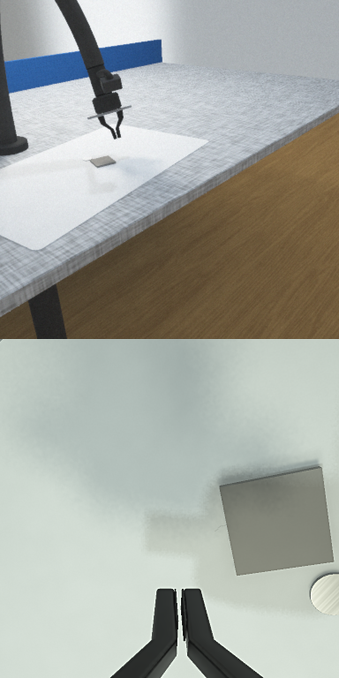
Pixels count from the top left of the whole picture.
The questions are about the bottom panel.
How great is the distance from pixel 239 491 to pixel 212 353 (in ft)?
0.21

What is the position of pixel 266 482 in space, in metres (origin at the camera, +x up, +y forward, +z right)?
(0.012, 0.169, 0.045)

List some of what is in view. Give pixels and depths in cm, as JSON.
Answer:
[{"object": "coin", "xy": [334, 593], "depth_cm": 18.2}, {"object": "tile", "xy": [278, 522], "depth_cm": 17.3}]

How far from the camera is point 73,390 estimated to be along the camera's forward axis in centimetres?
17.3

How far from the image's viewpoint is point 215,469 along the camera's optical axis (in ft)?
0.57

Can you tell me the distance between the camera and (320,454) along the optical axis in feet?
0.55

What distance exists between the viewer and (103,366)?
0.554 ft

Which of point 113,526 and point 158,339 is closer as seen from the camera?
point 158,339

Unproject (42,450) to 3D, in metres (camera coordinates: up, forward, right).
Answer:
(0.030, 0.183, -0.065)

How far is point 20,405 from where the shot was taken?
179 mm

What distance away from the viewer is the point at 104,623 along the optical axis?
0.21 metres

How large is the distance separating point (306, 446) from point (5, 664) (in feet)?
0.70

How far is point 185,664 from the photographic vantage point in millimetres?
207

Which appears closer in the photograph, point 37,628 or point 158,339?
point 158,339

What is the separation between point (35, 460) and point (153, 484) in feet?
0.20

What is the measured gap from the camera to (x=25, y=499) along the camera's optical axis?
192 millimetres

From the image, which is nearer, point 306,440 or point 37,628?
point 306,440

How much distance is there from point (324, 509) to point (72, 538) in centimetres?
12.7
